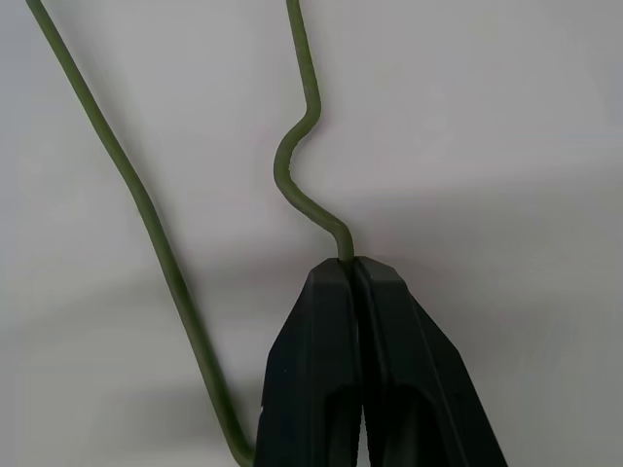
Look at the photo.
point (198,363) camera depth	0.099 m.
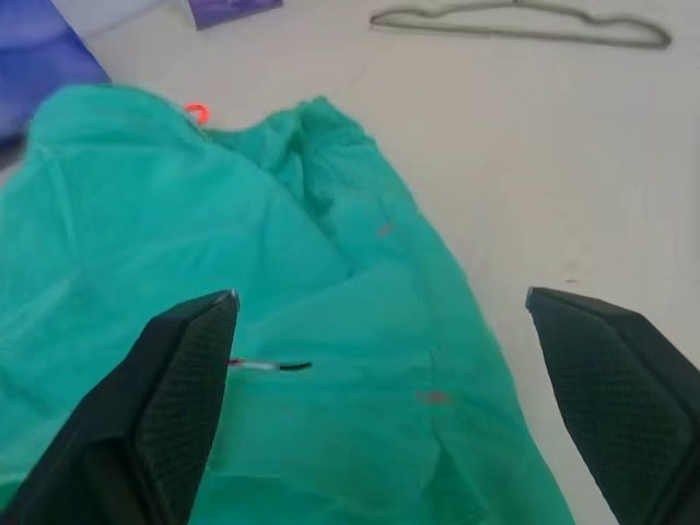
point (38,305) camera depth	0.209 m.
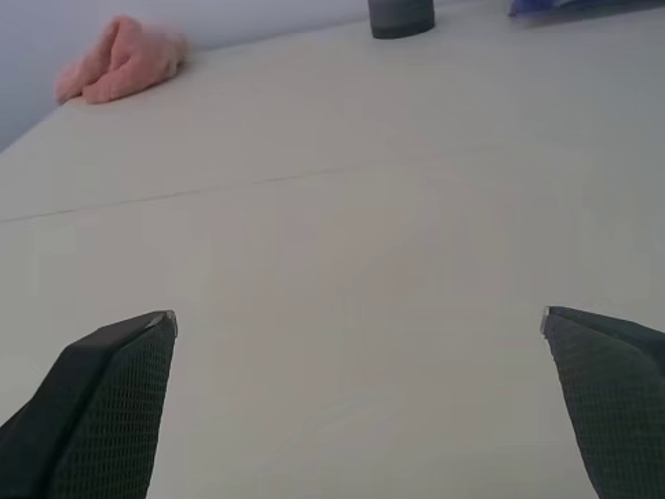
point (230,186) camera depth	0.325 m.
